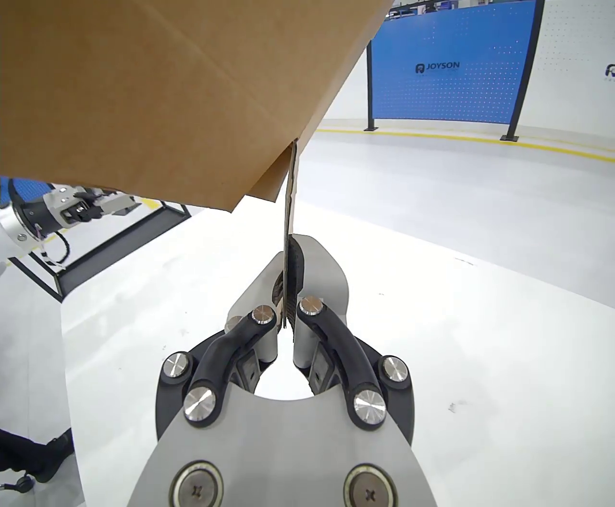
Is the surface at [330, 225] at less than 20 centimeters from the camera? no
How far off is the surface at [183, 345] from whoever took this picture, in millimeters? 355 millimeters
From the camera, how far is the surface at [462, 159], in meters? 2.024 meters
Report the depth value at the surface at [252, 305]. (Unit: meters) 0.092 meters
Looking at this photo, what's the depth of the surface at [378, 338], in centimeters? 29.6 centimeters
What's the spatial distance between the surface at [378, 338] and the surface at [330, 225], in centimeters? 26.0 centimeters
